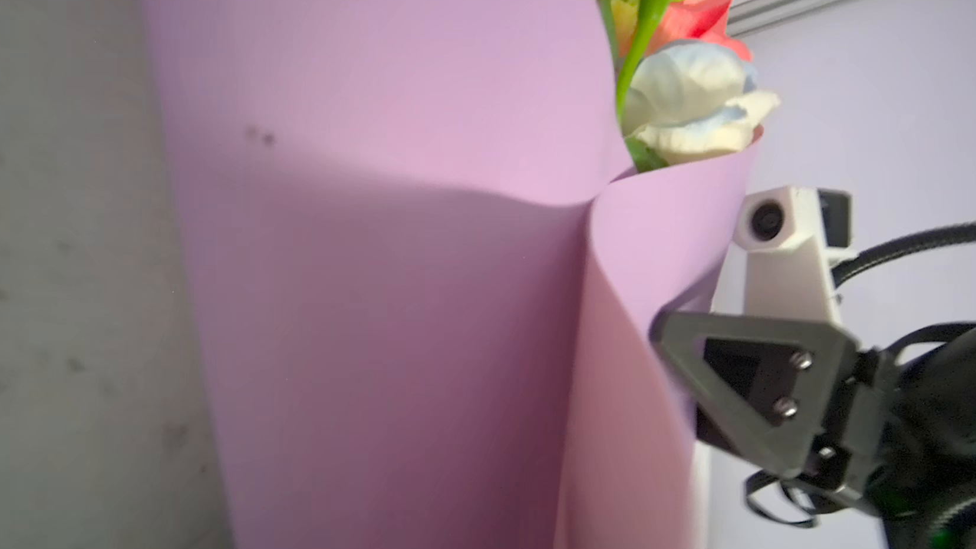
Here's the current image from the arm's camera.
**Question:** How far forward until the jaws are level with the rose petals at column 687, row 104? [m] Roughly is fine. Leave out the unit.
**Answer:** 0.08

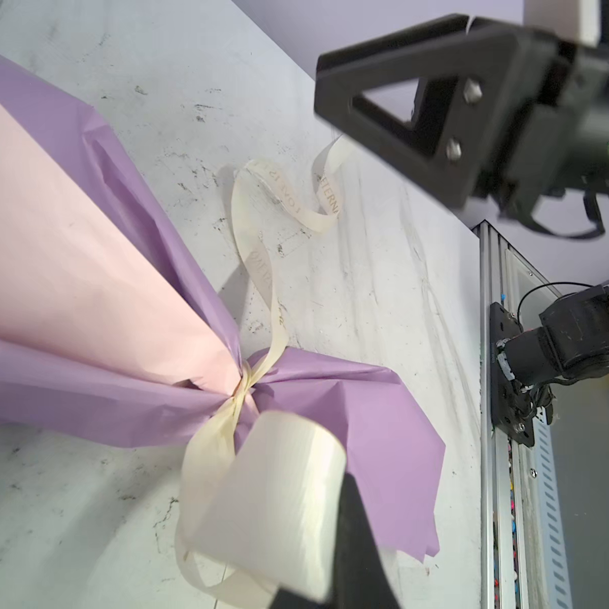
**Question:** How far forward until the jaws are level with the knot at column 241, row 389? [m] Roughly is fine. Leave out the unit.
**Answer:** 0.09

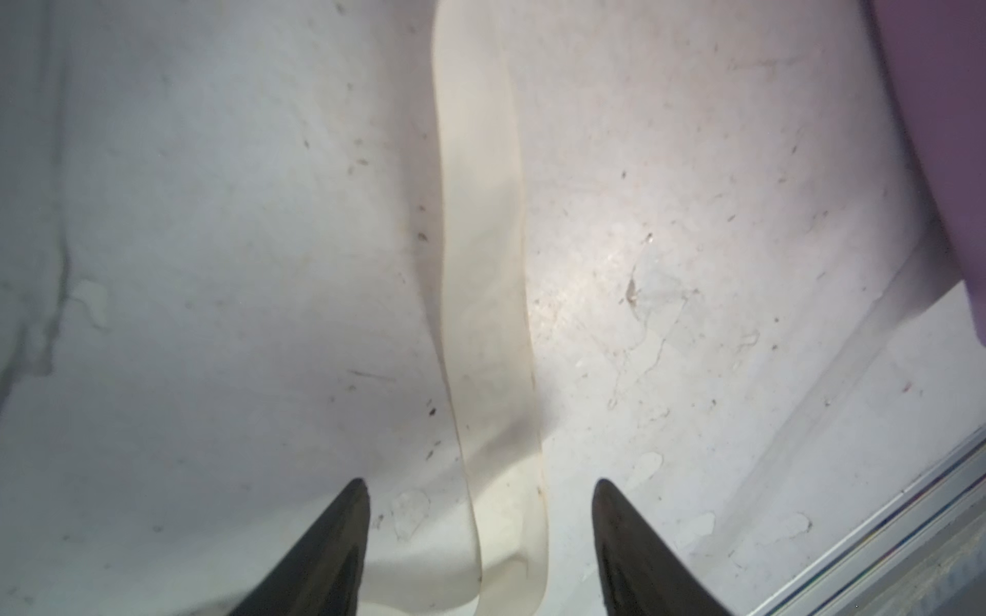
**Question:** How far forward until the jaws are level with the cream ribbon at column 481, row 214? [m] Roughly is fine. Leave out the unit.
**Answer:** 0.03

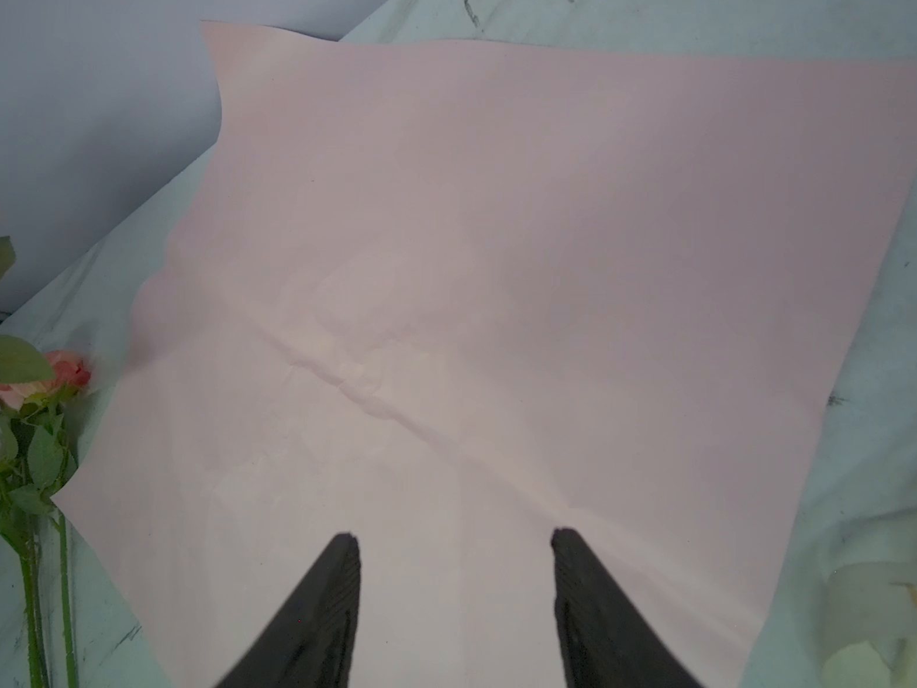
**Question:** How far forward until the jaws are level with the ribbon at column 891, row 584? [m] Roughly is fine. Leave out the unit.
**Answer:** 0.03

